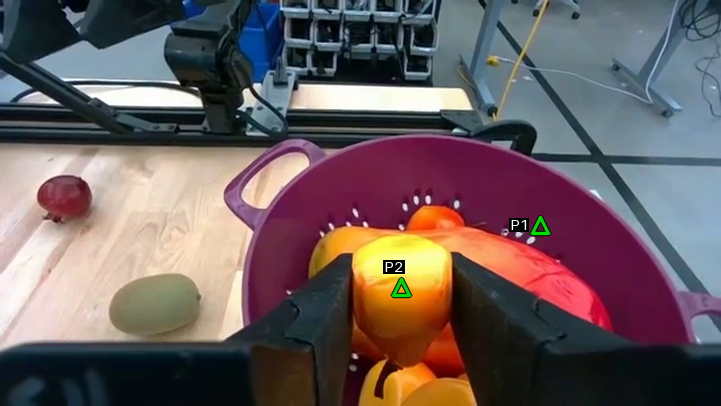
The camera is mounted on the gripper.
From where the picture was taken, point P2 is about 8.7 centimetres away.
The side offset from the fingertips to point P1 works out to 7.5 centimetres right.
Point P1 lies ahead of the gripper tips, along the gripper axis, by 6.4 centimetres.
